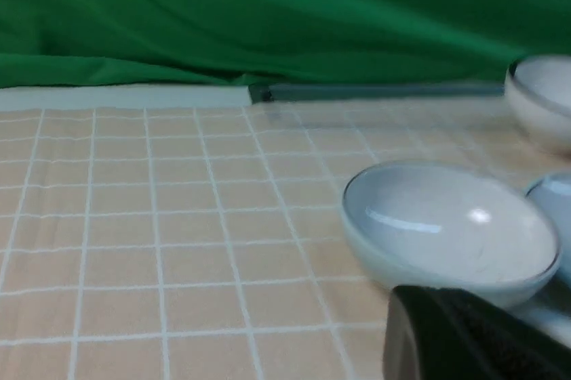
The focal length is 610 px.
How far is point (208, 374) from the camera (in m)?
0.319
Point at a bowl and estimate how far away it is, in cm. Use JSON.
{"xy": [448, 231], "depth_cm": 42.7}
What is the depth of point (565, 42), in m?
0.667
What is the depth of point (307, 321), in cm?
35.6
